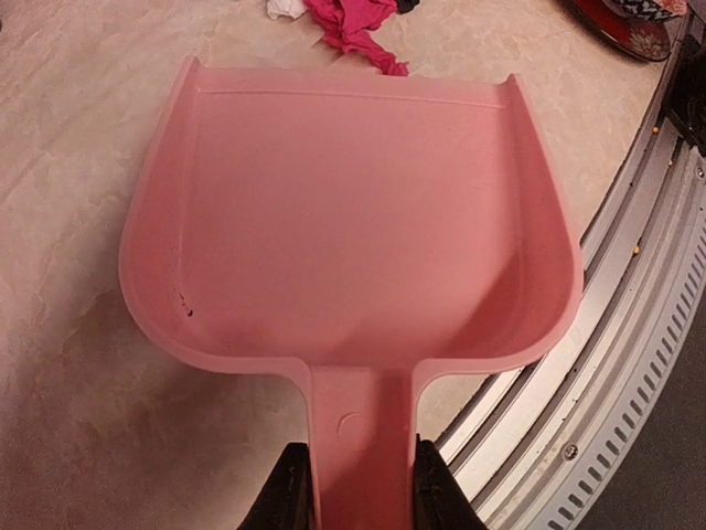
(1) Figure out the depth difference between point [601, 290] and the closer point [526, 210]
Solution: around 8.8 cm
(2) What depth does the camera see point [32, 431] at?
Solution: around 16.4 cm
(3) What depth would a depth sensor at the camera report for point [218, 28]?
Solution: around 21.8 cm
(4) Identify whichever of point [534, 154] and point [642, 228] lies farther from the camera.
Solution: point [642, 228]
(5) How much distance separates the camera from point [506, 455]?
Solution: around 19.6 cm
